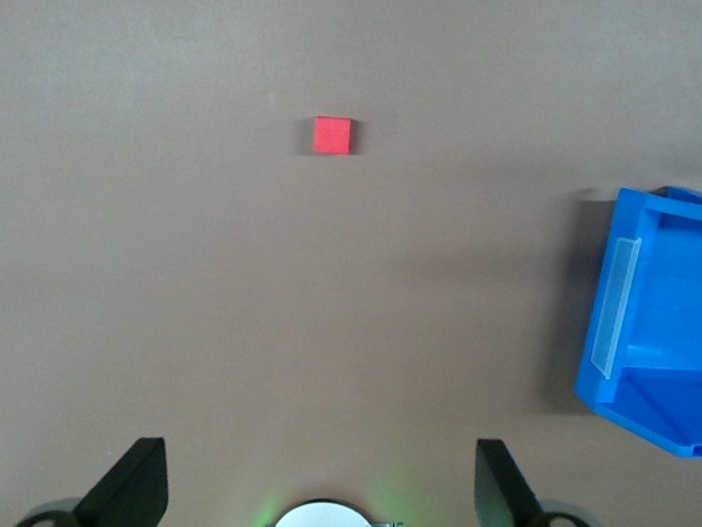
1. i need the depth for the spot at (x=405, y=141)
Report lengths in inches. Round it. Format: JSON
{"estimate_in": 22}
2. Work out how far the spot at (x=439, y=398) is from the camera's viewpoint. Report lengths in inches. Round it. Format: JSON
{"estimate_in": 25}
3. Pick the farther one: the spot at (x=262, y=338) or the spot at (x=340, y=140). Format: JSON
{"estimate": "spot at (x=262, y=338)"}
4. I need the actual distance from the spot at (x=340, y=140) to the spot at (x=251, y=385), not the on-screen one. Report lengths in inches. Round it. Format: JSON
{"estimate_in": 12}
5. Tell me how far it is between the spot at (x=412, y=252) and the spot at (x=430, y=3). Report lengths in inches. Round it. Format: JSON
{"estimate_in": 10}
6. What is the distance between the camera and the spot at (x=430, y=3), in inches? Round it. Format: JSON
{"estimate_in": 20}
